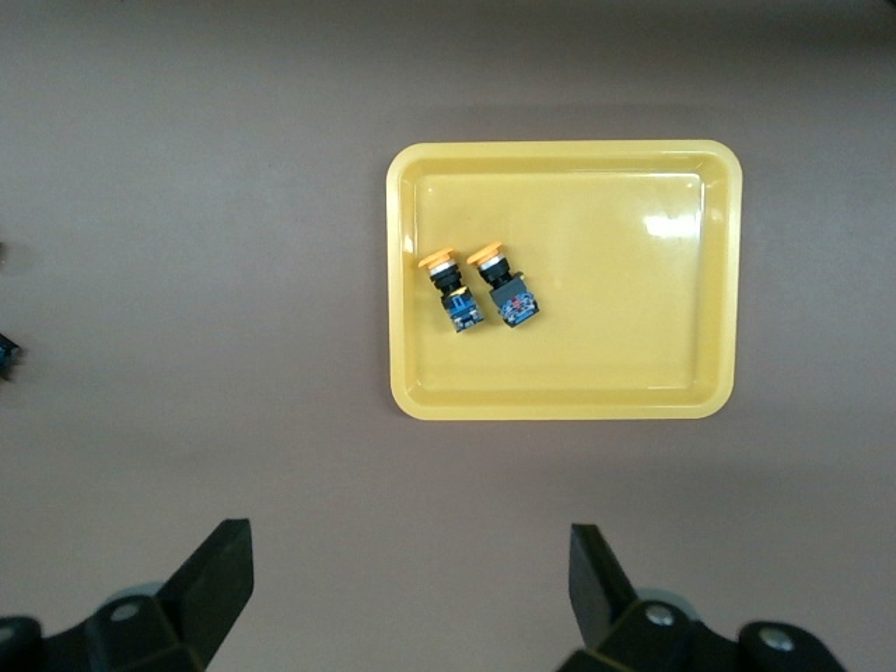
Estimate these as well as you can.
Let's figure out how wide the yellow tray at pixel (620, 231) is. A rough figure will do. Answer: 13 inches
